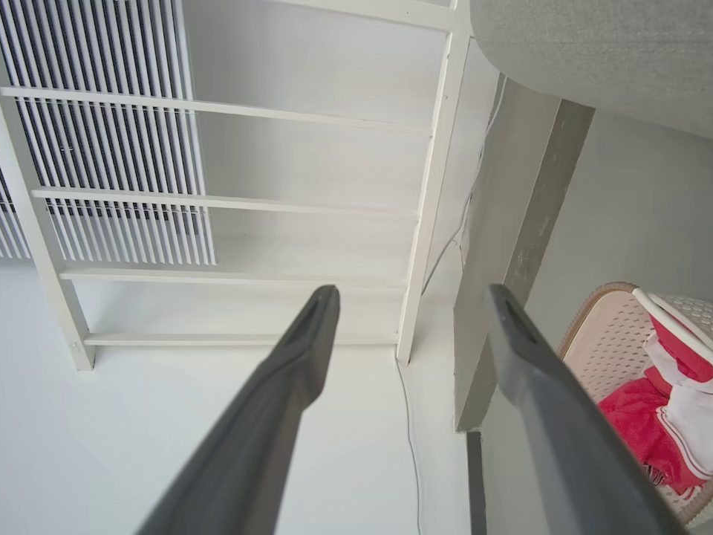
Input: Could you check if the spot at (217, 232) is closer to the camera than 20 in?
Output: No
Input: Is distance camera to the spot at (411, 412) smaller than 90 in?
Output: Yes
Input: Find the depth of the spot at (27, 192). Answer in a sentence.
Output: The camera is 30.4 in from the spot at (27, 192).
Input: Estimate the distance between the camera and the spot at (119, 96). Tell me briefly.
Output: 28.2 in.
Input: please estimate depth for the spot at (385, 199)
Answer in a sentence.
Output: The depth is 42.4 in.
